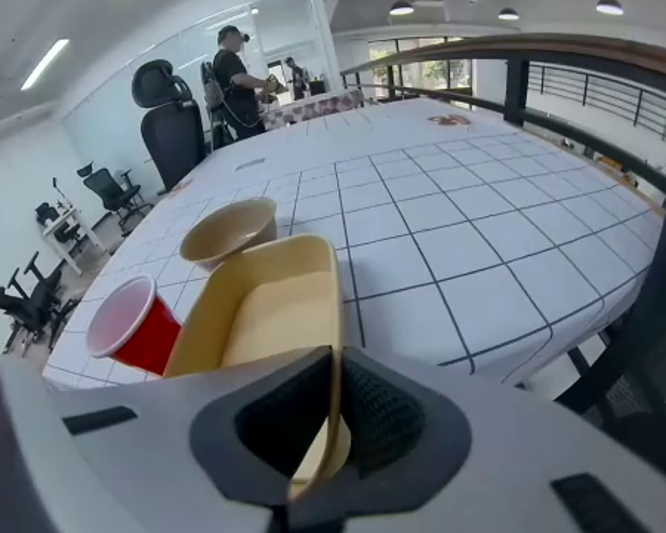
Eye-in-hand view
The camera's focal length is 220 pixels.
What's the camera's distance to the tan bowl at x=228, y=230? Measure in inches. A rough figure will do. 11 in
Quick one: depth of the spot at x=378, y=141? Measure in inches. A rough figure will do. 18 in
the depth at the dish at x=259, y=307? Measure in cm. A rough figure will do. 19 cm
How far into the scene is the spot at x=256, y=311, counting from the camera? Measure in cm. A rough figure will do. 19 cm
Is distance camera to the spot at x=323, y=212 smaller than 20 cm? no
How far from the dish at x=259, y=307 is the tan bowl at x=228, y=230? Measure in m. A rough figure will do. 0.14 m
